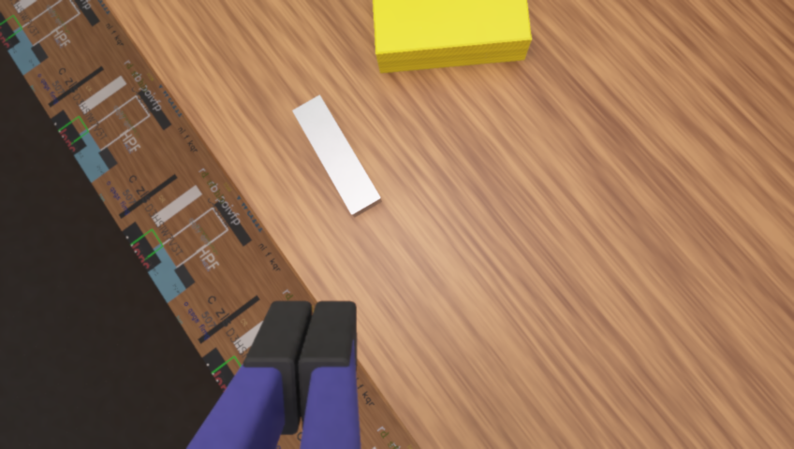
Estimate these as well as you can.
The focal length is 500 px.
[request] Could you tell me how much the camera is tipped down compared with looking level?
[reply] About 79°
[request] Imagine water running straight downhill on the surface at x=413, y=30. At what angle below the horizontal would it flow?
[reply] About 0°
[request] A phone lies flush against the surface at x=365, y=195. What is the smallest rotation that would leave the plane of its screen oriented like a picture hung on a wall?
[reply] About 90°
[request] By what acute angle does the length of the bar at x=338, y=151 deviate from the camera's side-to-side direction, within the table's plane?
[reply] About 60°
